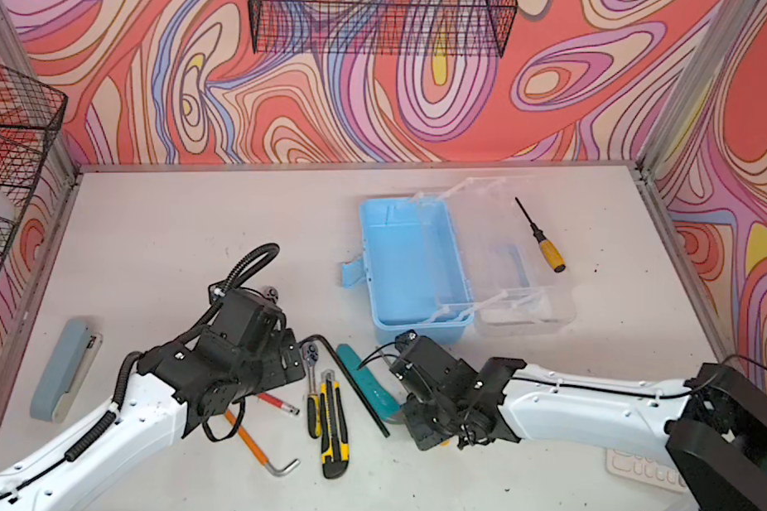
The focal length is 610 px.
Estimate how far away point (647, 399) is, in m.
0.51
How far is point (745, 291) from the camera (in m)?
1.00
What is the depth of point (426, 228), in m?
1.13
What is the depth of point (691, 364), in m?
0.97
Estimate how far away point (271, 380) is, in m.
0.75
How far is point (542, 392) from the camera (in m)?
0.59
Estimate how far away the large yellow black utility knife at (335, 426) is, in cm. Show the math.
Edges: (335, 373), (335, 478)
Actual size: about 15.3 cm
Size in pixels = 478 - 373 = 105 px
Depth = focal length * actual size / size in pixels = 610 * 15.3 / 105 = 88.9 cm
